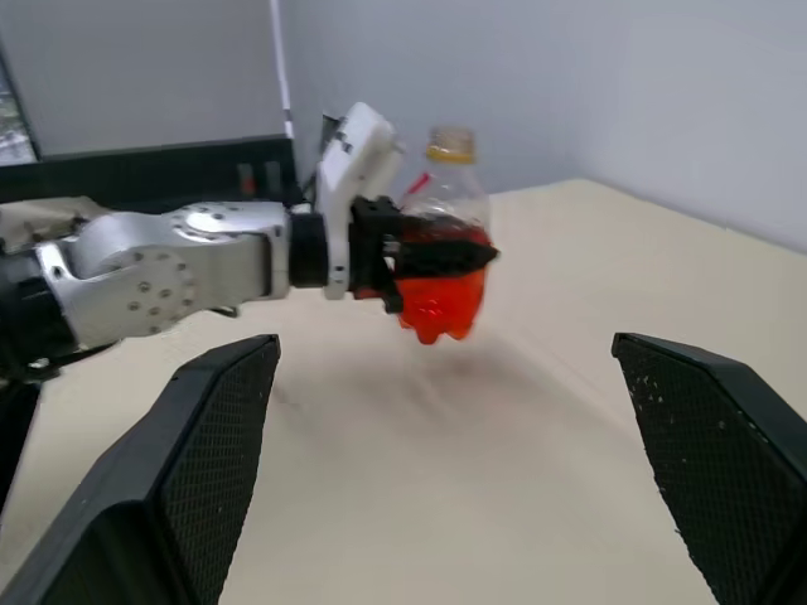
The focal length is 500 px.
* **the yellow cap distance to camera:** 333 mm
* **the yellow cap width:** 31 mm
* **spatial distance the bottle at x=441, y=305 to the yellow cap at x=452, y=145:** 108 mm
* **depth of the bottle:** 337 mm
